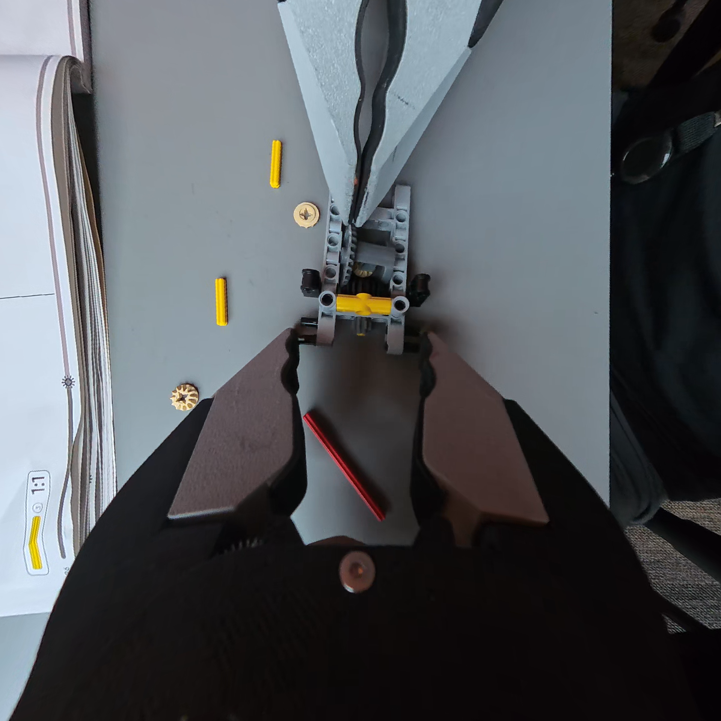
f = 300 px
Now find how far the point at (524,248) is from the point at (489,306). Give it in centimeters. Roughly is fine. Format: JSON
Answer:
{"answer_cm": 4}
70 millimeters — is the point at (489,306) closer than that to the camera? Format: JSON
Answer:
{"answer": false}
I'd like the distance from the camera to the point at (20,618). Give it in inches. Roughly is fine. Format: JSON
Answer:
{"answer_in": 6}
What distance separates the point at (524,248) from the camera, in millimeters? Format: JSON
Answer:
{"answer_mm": 160}
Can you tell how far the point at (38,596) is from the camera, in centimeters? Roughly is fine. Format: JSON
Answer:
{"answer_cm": 14}
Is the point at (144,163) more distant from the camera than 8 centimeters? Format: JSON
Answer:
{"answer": true}
